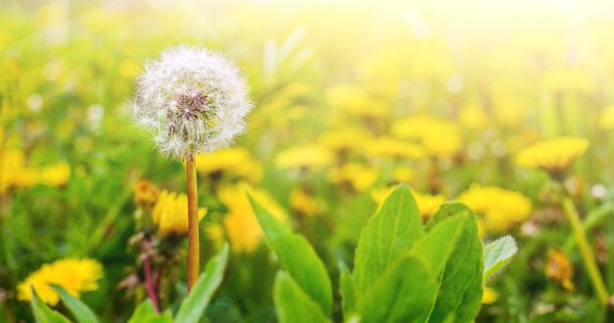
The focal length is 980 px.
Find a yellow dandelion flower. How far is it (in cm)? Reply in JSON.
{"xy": [63, 278], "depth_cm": 49.0}
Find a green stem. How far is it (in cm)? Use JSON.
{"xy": [586, 251], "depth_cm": 52.3}
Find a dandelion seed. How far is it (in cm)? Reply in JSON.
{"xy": [190, 101], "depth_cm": 33.0}
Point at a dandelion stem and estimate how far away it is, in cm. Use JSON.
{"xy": [192, 225], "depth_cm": 32.5}
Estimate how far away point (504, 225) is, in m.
0.658
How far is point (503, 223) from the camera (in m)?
0.656
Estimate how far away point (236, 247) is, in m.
0.647
